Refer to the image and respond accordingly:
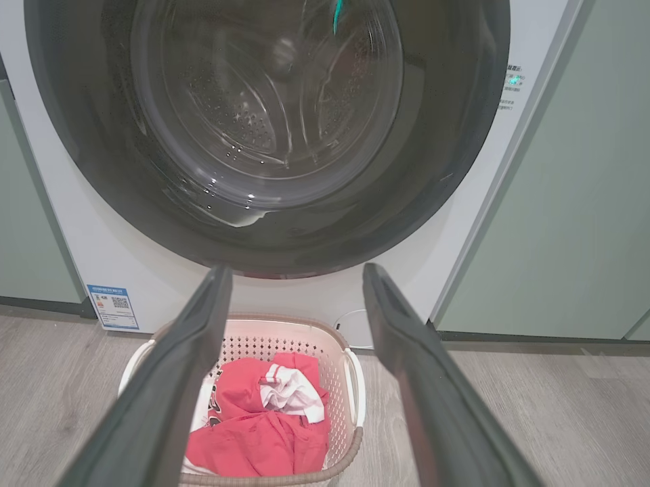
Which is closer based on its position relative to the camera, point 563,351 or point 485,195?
point 485,195

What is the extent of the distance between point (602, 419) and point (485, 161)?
601mm

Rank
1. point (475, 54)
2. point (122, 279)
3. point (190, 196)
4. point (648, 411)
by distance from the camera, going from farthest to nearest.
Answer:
point (648, 411) → point (122, 279) → point (190, 196) → point (475, 54)

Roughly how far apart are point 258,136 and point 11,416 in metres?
0.610

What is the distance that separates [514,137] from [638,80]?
0.494 ft

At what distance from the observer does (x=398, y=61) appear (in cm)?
36.1

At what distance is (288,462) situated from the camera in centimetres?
42.7

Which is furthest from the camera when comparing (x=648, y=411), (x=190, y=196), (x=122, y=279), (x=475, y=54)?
(x=648, y=411)

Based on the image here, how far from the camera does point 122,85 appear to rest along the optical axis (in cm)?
37.1

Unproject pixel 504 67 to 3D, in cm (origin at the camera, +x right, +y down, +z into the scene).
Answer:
(17.9, -17.7, 34.3)

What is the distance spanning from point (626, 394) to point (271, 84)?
92.9 centimetres

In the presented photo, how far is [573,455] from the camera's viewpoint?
22.58 inches

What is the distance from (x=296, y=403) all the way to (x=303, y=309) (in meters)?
0.156

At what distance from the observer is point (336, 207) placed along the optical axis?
0.446 m

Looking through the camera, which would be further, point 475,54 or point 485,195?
point 485,195

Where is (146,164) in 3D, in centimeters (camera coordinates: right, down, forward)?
(-22.5, -10.1, 41.0)

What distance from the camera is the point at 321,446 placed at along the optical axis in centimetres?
46.5

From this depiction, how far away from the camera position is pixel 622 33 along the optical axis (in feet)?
1.233

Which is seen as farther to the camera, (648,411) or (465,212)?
(648,411)

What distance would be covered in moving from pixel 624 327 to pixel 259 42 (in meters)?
0.857

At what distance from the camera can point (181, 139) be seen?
0.439 meters

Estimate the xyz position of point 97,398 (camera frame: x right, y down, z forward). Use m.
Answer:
(-0.398, 0.271, 0.542)

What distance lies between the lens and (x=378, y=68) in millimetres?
374
